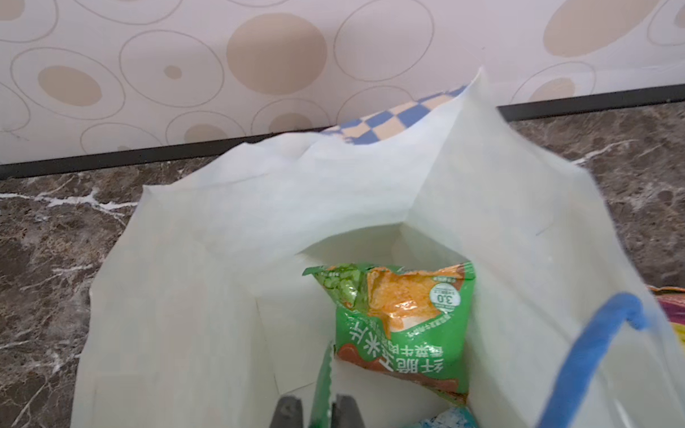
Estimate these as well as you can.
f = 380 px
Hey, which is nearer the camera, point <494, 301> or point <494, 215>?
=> Going with point <494, 215>.
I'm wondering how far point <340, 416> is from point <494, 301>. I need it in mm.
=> Looks like 195 millimetres.
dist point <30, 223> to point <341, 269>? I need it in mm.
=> The distance is about 396 millimetres.
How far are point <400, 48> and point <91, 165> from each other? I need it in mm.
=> ~406 millimetres
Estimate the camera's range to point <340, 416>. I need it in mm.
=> Looks like 85 millimetres.
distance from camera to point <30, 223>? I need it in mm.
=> Approximately 427 millimetres.
